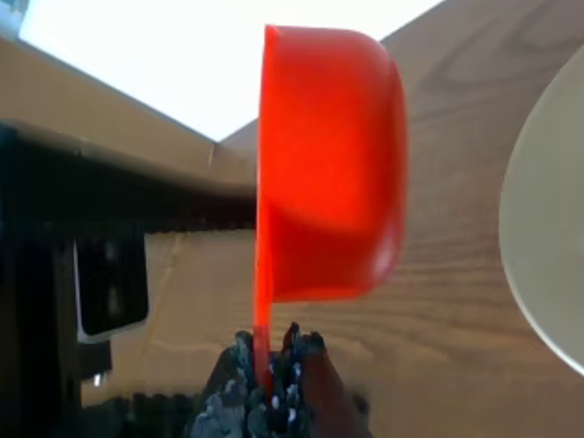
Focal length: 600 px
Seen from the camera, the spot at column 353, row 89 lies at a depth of 4 inches.
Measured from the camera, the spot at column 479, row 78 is 19 inches away.
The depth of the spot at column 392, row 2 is 23 inches.
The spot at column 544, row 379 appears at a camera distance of 13 inches.
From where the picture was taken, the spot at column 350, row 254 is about 4 inches away.
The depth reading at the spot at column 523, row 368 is 14 inches.
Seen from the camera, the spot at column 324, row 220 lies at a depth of 4 inches.
